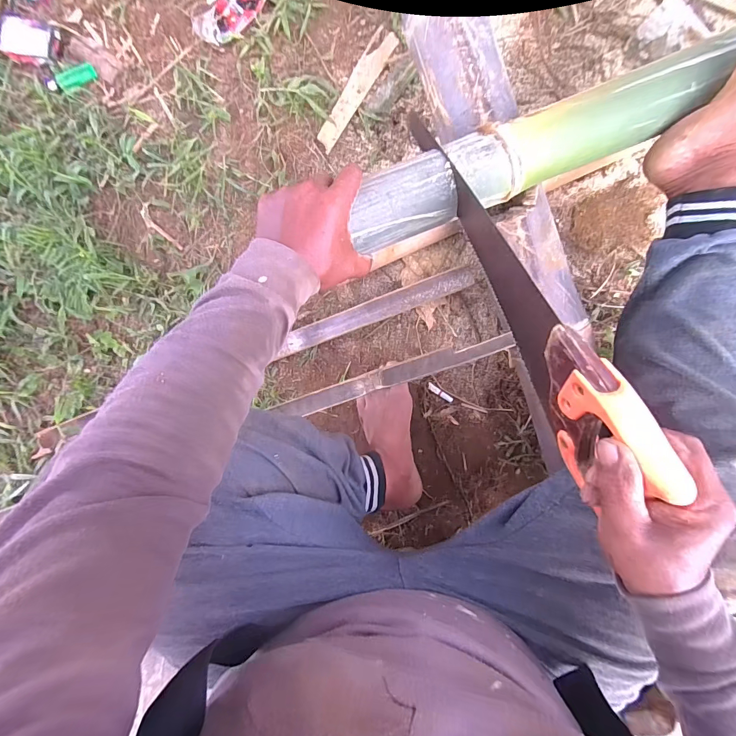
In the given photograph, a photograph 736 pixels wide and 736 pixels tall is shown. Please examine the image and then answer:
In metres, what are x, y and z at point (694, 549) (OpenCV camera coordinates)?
(0.208, 0.116, 0.229)

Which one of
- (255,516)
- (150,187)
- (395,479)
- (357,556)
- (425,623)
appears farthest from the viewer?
(150,187)

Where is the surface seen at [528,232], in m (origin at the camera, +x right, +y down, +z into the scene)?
(0.189, -0.159, 0.428)

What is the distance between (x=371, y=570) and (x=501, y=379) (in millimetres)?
345

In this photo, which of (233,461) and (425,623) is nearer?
(425,623)

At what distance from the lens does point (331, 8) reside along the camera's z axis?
2.036ft

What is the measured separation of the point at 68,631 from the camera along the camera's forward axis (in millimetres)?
160

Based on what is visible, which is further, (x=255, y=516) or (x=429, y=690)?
(x=255, y=516)

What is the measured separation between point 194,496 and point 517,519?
0.334 meters

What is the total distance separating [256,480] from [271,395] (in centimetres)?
28.1

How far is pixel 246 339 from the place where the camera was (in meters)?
0.292

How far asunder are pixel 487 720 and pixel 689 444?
0.211 meters

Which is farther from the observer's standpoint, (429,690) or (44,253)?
(44,253)

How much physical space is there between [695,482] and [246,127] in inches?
30.20

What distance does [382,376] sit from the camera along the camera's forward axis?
1.607ft

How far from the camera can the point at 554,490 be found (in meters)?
0.407

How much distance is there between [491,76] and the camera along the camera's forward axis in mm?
424

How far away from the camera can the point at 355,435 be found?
618 millimetres

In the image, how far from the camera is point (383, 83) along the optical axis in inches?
23.56

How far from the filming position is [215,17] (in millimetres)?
653

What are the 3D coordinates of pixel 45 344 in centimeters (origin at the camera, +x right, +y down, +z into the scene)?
(-60.2, -4.3, 70.3)

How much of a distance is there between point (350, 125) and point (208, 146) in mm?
249

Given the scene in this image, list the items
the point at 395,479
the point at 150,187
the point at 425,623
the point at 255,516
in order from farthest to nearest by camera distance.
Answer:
1. the point at 150,187
2. the point at 395,479
3. the point at 255,516
4. the point at 425,623
